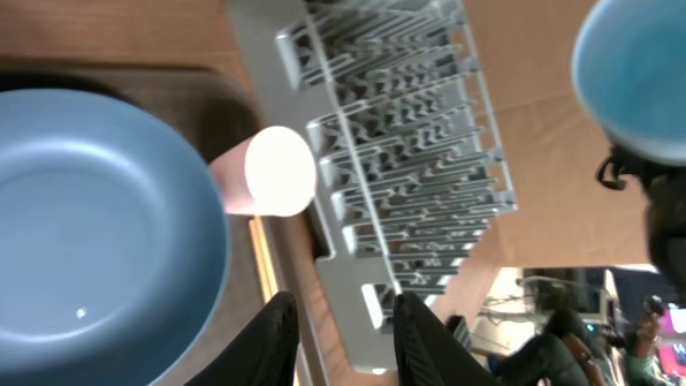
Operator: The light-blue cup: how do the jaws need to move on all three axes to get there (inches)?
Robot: right by 7.6, up by 0.3, forward by 5.8
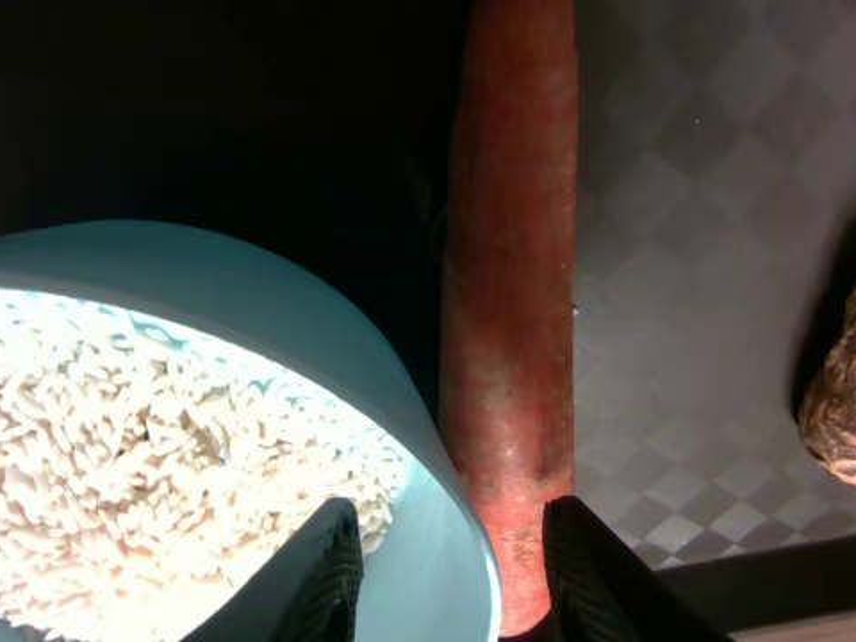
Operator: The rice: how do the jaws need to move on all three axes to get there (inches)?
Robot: left by 2.3, up by 0.1, forward by 0.6
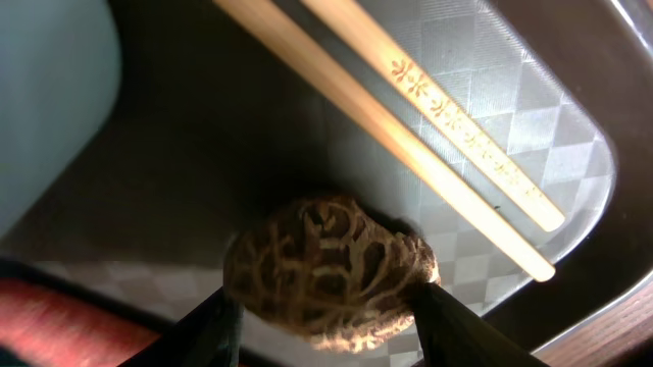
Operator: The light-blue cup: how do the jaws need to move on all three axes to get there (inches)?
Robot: left by 2.3, up by 2.6, forward by 0.2
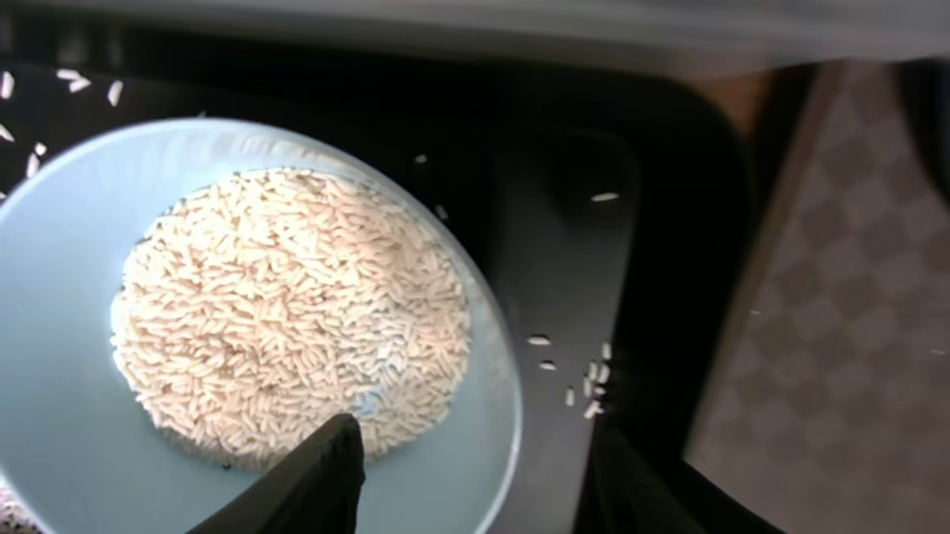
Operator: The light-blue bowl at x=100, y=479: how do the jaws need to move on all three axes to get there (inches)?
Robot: left by 3.8, down by 1.3, forward by 0.6
